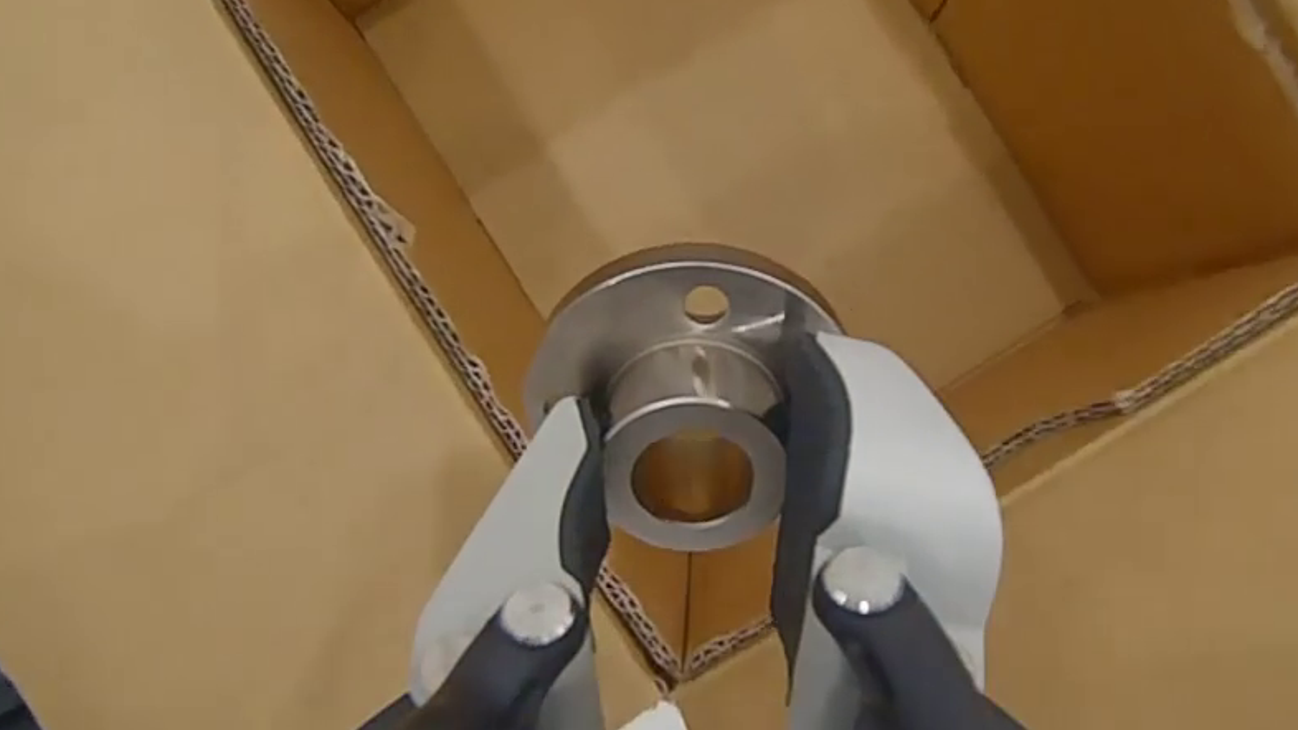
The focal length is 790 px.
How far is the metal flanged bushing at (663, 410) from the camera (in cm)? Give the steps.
True size ~ 5.1 cm
Edges: (625, 531), (716, 246)
Apparent size = sqrt((716 - 625)**2 + (531 - 246)**2) = 299 px
Depth = focal length * true size / apparent size = 790 * 5.1 / 299 = 13.5 cm
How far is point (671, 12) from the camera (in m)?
0.35
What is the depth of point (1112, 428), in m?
0.21
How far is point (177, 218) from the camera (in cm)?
19.2
